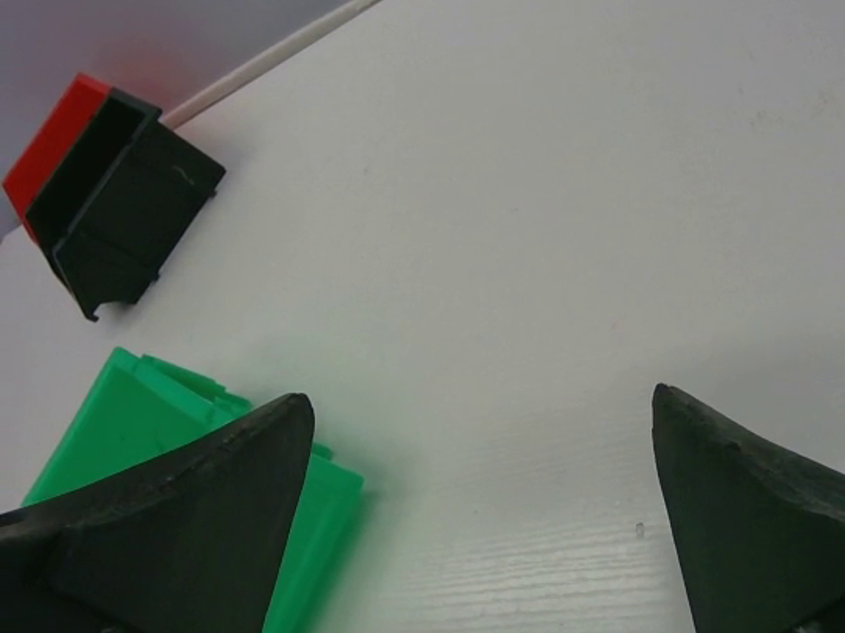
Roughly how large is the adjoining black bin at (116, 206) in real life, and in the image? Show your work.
Physical size ≈ 14.9 cm
Opposite edges: (63, 282), (172, 131)
Size in pixels = √((172 − 63)² + (282 − 131)²) = 186 px
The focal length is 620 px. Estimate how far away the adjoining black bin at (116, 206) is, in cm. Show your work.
Depth = focal length × physical size / size in pixels = 620 × 14.9 / 186 = 49.7 cm
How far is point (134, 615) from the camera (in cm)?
7.8
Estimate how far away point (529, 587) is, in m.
0.257
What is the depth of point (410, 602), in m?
0.282
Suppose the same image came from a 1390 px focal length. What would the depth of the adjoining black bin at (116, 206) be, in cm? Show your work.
Depth = focal length × physical size / size in pixels = 1390 × 14.9 / 186 = 111.3 cm
